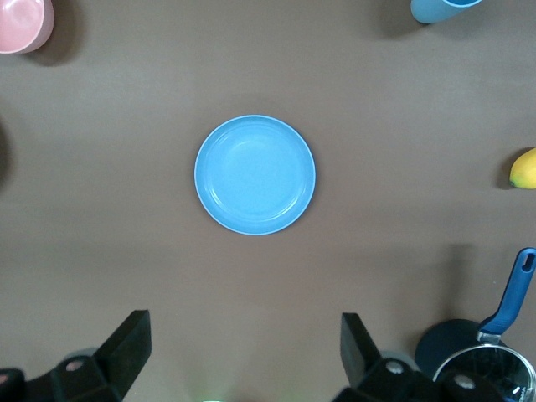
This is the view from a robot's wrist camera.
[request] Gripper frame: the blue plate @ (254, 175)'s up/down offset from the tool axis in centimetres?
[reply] 6.0 up
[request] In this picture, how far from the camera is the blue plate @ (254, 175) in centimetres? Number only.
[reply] 55.0
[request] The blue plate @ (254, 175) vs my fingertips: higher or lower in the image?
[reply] higher
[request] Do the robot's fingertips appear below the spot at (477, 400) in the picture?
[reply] no
